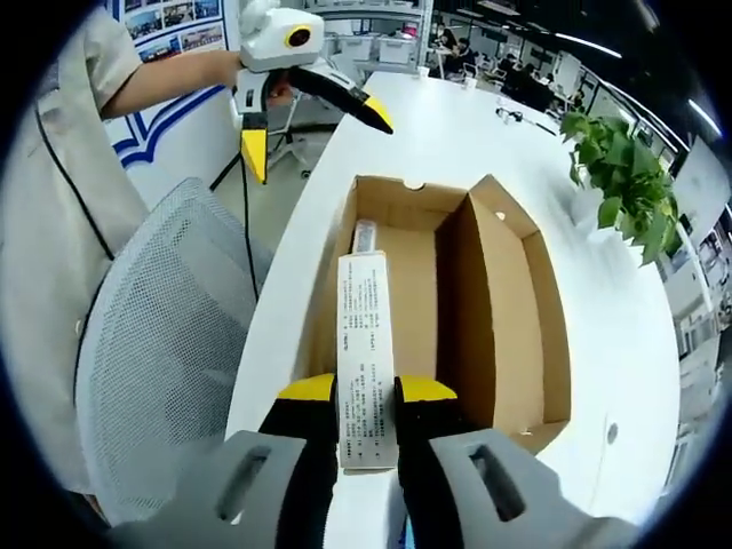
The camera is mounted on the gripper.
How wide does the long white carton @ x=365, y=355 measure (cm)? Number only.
2.6
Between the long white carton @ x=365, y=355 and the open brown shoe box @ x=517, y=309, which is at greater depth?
open brown shoe box
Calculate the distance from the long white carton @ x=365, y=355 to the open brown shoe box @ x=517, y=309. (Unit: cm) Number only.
21.9
